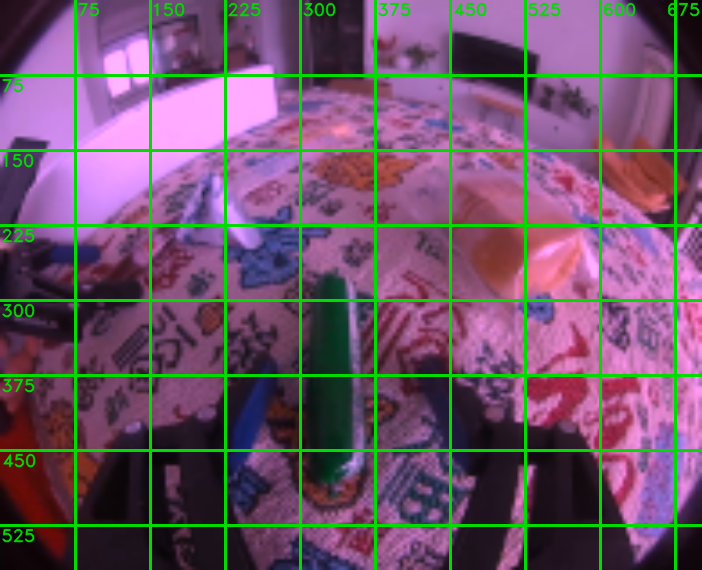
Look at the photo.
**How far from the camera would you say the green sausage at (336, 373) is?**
approx. 9.8 cm

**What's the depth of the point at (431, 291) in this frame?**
approx. 14.7 cm

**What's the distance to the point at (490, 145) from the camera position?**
approx. 30.0 cm

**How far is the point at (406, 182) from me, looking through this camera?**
approx. 22.1 cm

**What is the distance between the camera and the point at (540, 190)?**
approx. 13.4 cm

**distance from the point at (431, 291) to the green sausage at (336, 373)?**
approx. 7.7 cm

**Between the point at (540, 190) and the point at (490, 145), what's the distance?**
approx. 22.8 cm

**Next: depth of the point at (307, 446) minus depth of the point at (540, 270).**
approx. -2.5 cm

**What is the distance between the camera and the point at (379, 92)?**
approx. 213.7 cm

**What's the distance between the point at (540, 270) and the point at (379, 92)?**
approx. 280.8 cm

